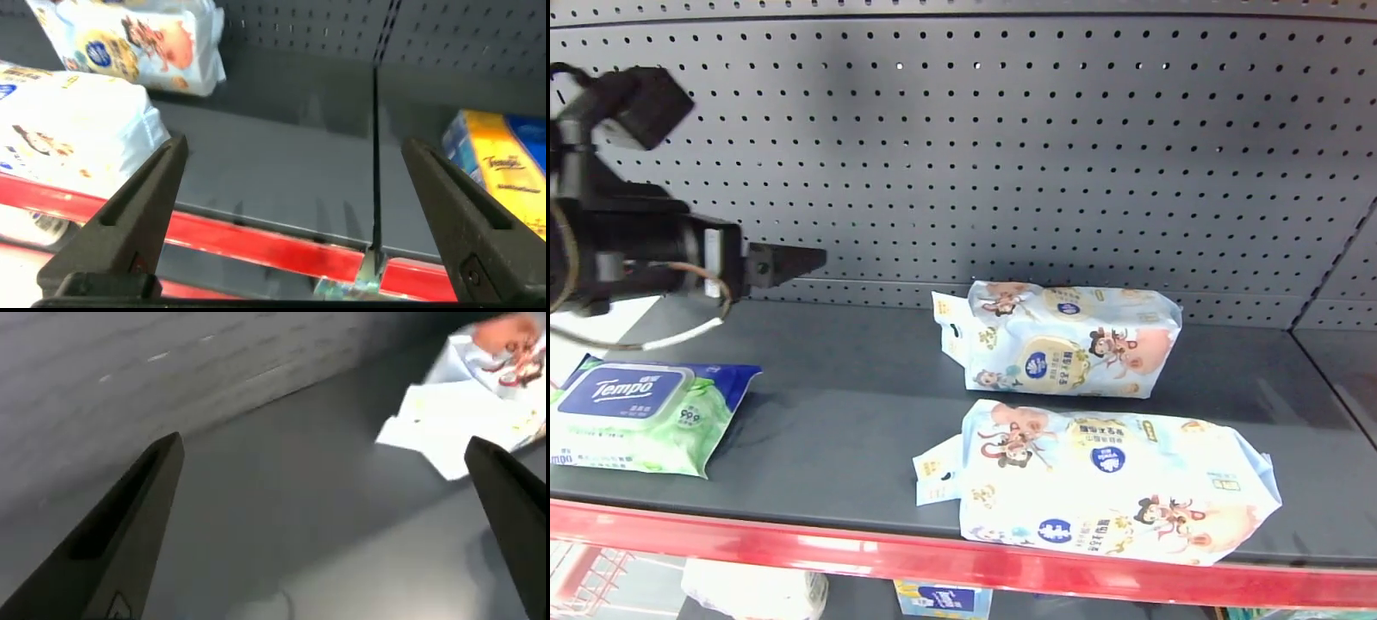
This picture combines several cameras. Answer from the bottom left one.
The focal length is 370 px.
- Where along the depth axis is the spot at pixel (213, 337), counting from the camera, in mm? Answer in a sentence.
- The z-distance from the camera to the spot at pixel (213, 337) is 250 millimetres.
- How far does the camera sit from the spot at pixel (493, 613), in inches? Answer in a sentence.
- The spot at pixel (493, 613) lies at roughly 10.7 inches from the camera.
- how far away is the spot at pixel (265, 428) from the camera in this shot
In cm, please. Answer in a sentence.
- The spot at pixel (265, 428) appears at a camera distance of 33.4 centimetres.
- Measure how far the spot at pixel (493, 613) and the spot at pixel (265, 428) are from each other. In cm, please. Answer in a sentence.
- A string stretched from the spot at pixel (493, 613) to the spot at pixel (265, 428) would measure 23.7 centimetres.
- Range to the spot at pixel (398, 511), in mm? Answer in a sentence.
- The range from the camera to the spot at pixel (398, 511) is 305 millimetres.
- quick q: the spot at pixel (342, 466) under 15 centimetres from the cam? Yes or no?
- No.
